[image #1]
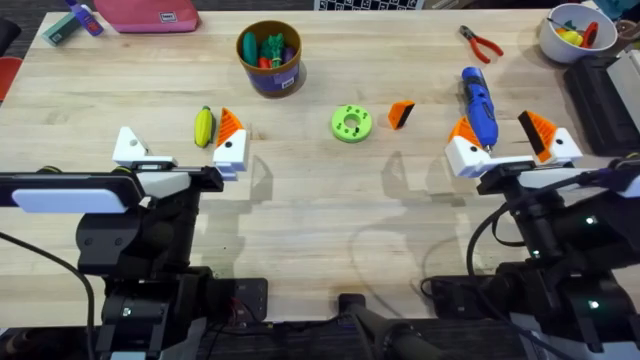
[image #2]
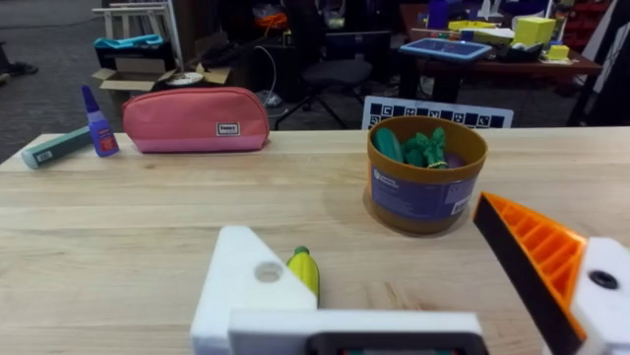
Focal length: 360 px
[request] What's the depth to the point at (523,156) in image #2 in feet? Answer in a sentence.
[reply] Measured from the camera, the point at (523,156) in image #2 is 1.9 ft away.
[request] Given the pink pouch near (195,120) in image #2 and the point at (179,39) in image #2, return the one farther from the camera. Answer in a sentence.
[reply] Checking the pink pouch near (195,120) in image #2 against the point at (179,39) in image #2, the farther from the camera turns out to be the point at (179,39) in image #2.
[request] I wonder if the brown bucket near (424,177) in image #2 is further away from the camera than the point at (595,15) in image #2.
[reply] No
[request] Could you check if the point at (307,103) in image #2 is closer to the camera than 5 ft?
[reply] No
